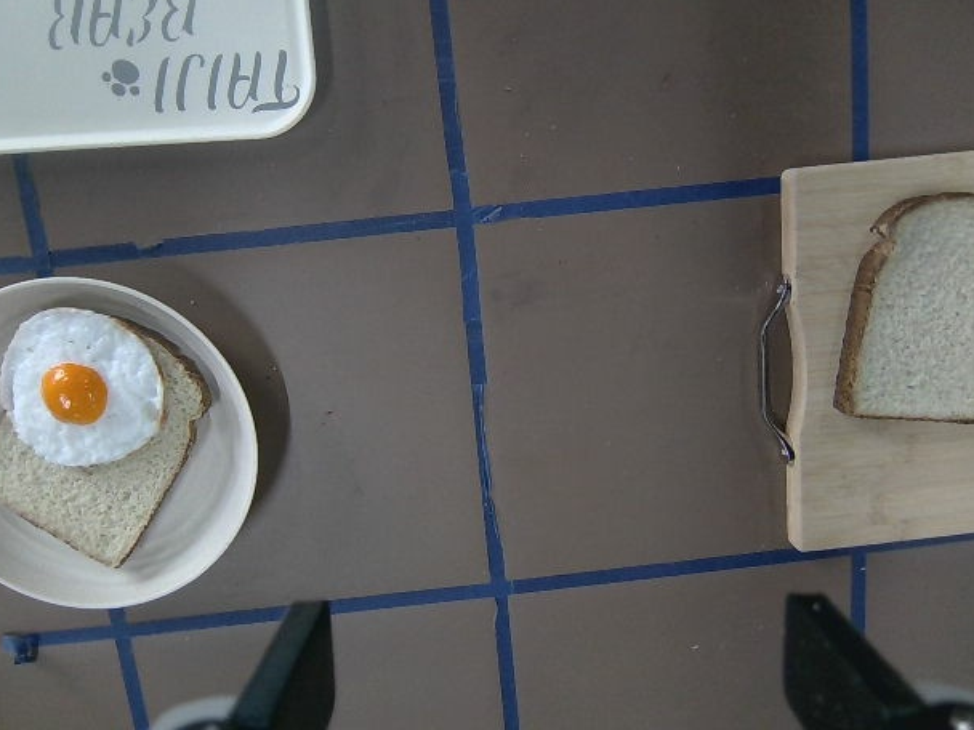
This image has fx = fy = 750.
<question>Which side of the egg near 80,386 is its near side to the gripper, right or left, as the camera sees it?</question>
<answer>Right</answer>
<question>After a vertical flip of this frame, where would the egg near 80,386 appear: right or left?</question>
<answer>Left</answer>
